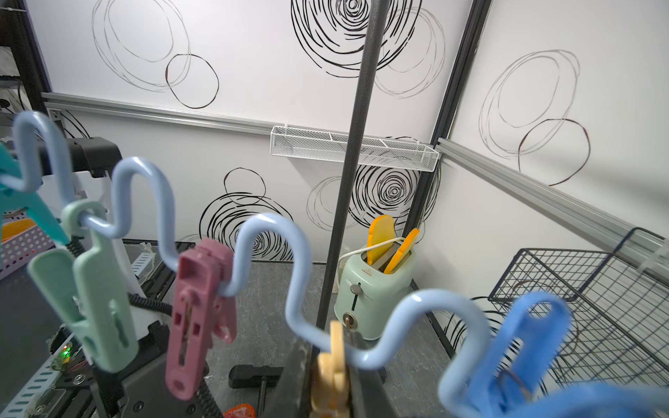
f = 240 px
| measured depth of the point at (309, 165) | 0.71m. |
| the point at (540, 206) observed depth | 0.41m. |
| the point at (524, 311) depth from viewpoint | 0.07m. |
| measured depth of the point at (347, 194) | 0.29m. |
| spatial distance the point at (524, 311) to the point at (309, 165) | 0.67m. |
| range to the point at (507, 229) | 0.51m. |
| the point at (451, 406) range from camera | 0.07m. |
